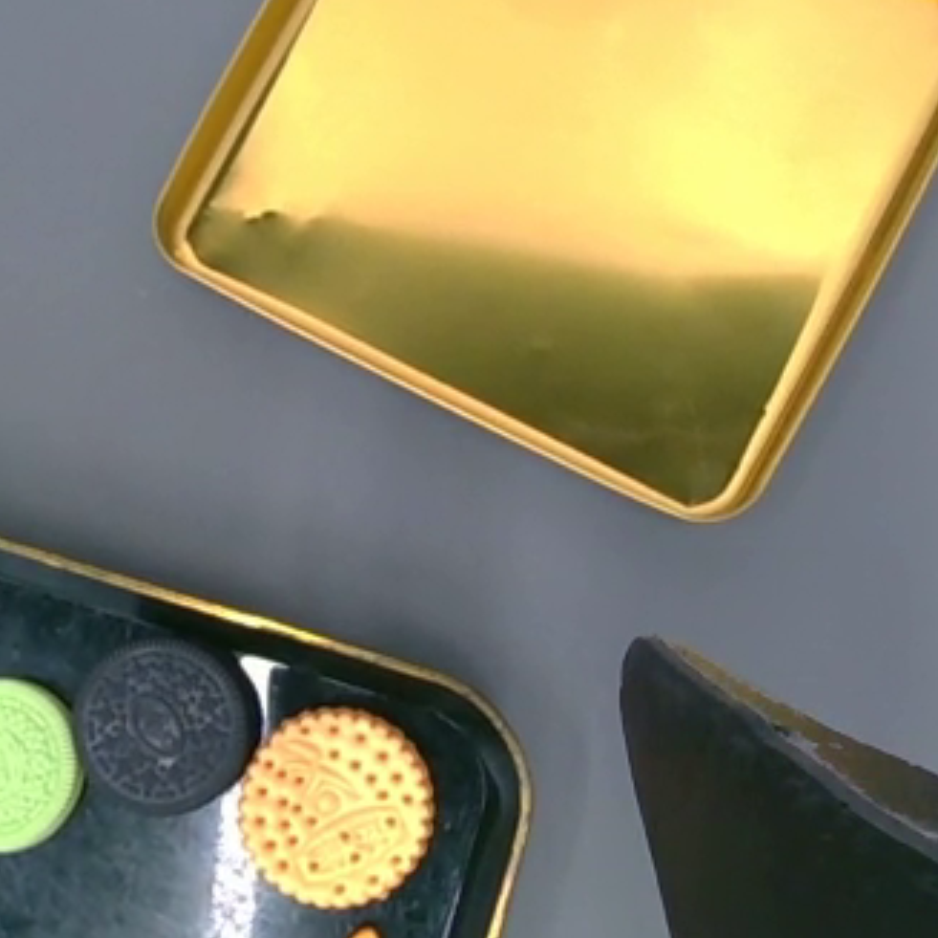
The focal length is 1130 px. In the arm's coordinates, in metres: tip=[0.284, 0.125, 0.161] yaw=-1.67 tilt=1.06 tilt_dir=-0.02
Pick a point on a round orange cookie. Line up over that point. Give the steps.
Round orange cookie: at (334, 790)
Spot straight below the gripper: (365, 692)
Error right in the image ~ -0.007 m
Error up in the image ~ -0.024 m
Image right, in the arm's axes = (cos(yaw), sin(yaw)) = (cos(-1.67), sin(-1.67)) = (-0.099, -0.995)
Image up, in the arm's axes = (-sin(yaw), cos(yaw)) = (0.995, -0.099)
Move = error right * image right + error up * image up = -0.007 * (-0.099, -0.995) + (-0.024) * (0.995, -0.099) = (-0.023, 0.009) m
Goal = tip + move = (0.284, 0.125) + (-0.023, 0.009) = (0.261, 0.134) m
Distance to move = sqrt((-0.023)**2 + 0.009**2) = 0.025 m
Lined up already (within 0.02 m)? 0.025 >= 0.02, so no
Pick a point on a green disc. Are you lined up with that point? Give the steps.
Green disc: at (15, 773)
Spot straight below the gripper: (365, 692)
Error right in the image ~ -0.089 m
Error up in the image ~ -0.021 m
Image right, in the arm's axes = (cos(yaw), sin(yaw)) = (cos(-1.67), sin(-1.67)) = (-0.099, -0.995)
Image up, in the arm's axes = (-sin(yaw), cos(yaw)) = (0.995, -0.099)
Move = error right * image right + error up * image up = -0.089 * (-0.099, -0.995) + (-0.021) * (0.995, -0.099) = (-0.012, 0.091) m
Goal = tip + move = (0.284, 0.125) + (-0.012, 0.091) = (0.272, 0.216) m
Distance to move = sqrt((-0.012)**2 + 0.091**2) = 0.092 m
Lined up (within 0.02 m)? 0.092 >= 0.02, so no
